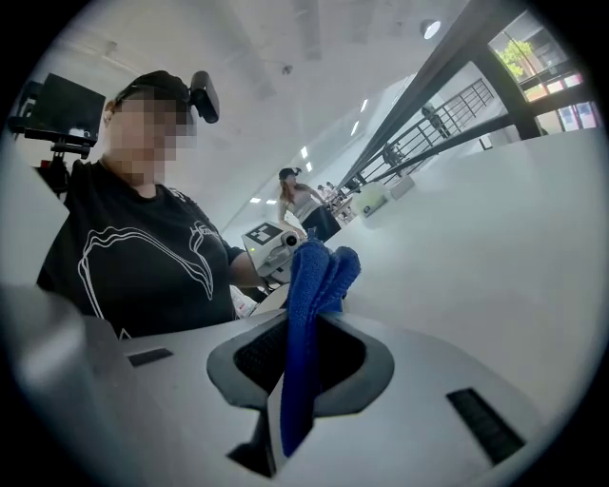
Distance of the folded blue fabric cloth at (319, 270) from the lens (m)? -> about 0.099 meters
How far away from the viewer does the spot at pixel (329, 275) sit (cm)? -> about 10.0 centimeters
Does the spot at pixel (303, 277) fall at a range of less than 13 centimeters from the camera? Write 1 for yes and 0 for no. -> 1
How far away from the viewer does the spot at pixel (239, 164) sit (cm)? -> about 321.4 centimeters
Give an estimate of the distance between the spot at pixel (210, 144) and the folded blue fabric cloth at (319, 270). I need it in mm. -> about 3772 millimeters
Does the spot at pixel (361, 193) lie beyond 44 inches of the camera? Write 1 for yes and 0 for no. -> 0
